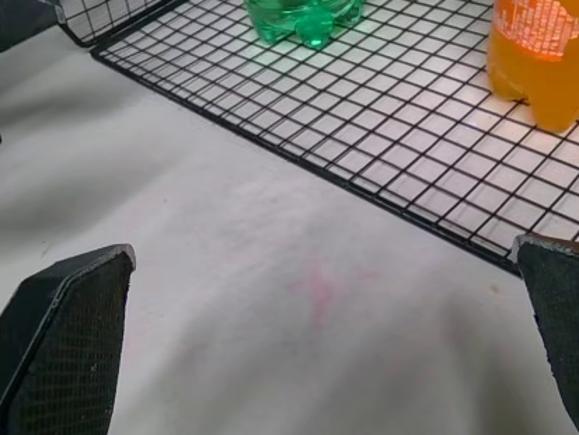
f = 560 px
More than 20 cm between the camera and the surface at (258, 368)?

no

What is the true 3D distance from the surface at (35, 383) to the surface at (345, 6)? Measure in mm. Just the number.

253

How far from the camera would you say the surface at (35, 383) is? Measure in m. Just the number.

0.063

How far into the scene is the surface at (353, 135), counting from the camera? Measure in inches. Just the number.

8.8

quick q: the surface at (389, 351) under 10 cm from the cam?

no

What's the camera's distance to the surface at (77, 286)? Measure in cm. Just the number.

7.6

